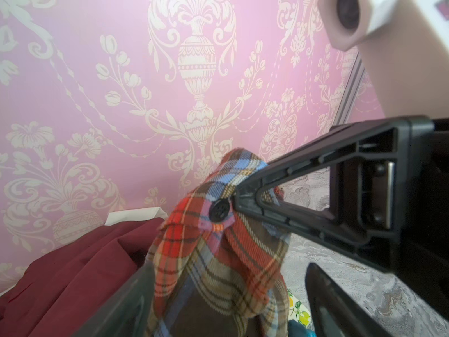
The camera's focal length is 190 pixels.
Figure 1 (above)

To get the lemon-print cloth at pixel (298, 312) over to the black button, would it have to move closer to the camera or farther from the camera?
Closer
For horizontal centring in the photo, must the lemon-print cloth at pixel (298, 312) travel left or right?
Left
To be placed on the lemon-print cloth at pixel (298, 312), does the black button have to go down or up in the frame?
Down
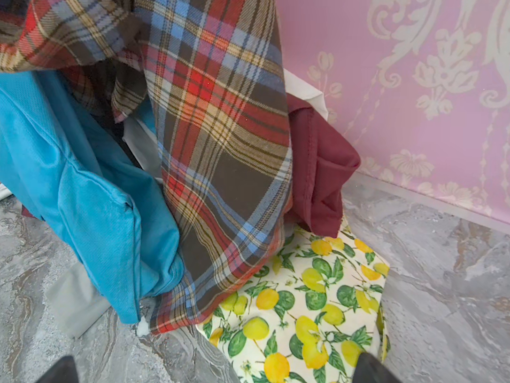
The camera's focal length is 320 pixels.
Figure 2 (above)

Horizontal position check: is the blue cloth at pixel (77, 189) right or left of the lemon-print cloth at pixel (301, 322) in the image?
Left
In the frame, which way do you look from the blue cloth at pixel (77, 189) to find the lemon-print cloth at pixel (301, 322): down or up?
Down
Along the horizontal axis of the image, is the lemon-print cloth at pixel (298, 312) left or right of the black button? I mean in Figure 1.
Right
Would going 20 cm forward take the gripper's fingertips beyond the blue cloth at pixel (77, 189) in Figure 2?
Yes
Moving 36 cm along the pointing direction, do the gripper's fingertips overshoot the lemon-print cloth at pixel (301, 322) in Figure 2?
Yes
